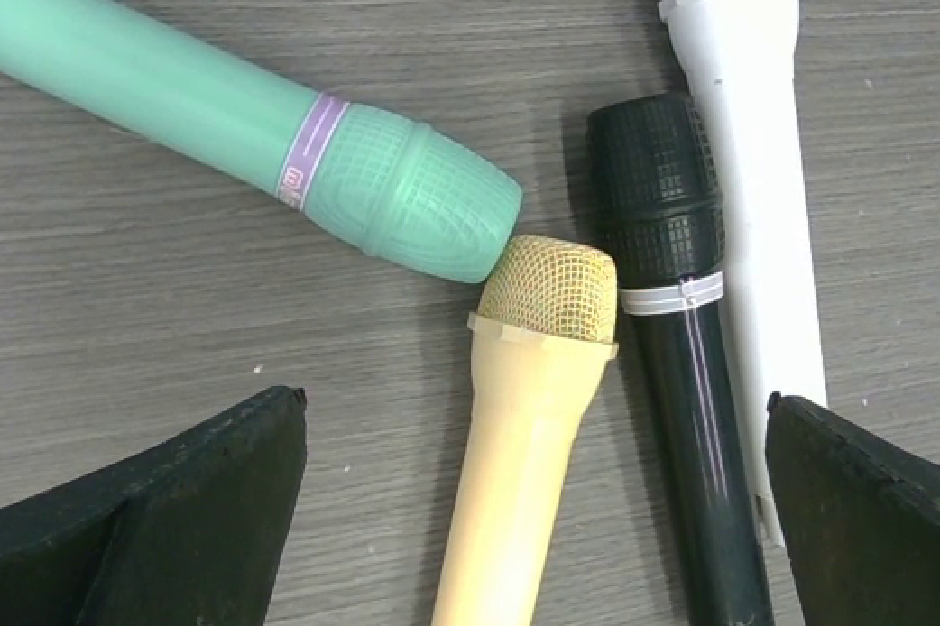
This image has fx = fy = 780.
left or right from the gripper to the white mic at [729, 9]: right
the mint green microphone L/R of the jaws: left
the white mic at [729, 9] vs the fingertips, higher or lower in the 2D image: higher
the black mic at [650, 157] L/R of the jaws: right
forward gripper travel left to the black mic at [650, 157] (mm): 117
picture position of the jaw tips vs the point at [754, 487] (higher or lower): higher
